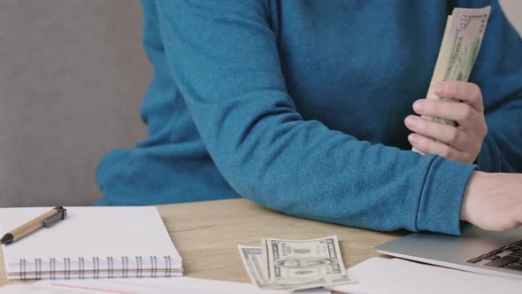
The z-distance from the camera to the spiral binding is 32.0 in.
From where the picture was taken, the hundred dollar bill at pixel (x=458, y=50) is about 41.7 in away.
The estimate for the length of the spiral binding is 4.6 in.
